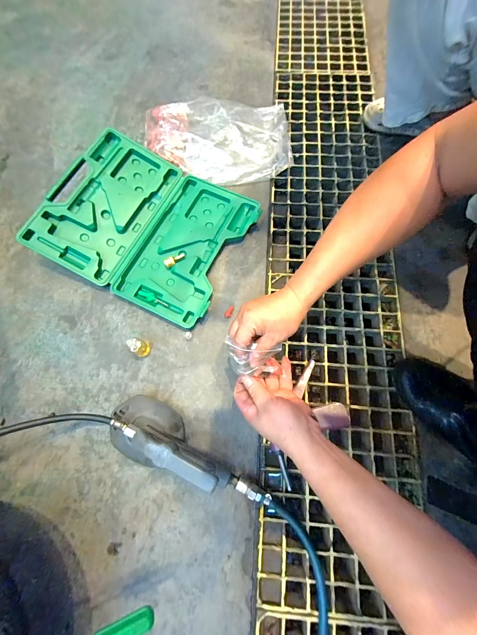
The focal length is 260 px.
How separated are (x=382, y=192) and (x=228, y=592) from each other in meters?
0.610

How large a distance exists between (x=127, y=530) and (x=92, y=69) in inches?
45.22

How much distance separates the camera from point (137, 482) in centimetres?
45.6

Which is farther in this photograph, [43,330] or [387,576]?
[43,330]

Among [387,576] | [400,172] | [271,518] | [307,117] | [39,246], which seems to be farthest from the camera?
[307,117]

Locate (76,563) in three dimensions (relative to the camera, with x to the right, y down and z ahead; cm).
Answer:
(-26.4, 40.2, 42.6)

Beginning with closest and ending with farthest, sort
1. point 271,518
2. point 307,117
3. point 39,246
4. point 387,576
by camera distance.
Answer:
1. point 387,576
2. point 271,518
3. point 39,246
4. point 307,117

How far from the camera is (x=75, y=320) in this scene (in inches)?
21.64

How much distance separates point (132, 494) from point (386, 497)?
400 mm

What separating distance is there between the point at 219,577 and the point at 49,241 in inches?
26.93

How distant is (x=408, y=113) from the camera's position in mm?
574

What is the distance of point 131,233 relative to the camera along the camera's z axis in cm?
58.9

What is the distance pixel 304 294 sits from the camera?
1.157 feet

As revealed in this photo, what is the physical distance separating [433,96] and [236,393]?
28.12 inches

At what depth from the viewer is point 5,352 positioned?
53.0 centimetres

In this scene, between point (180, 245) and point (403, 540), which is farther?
point (180, 245)

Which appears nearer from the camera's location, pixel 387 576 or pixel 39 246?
pixel 387 576

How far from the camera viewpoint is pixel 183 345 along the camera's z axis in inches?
20.70

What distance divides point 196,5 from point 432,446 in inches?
53.00

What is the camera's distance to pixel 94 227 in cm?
57.0

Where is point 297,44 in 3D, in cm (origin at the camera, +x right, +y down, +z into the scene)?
(18.0, -84.1, 80.6)

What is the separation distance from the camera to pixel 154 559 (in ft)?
1.390

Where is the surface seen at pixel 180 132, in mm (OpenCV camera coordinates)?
(-139, -444, 627)
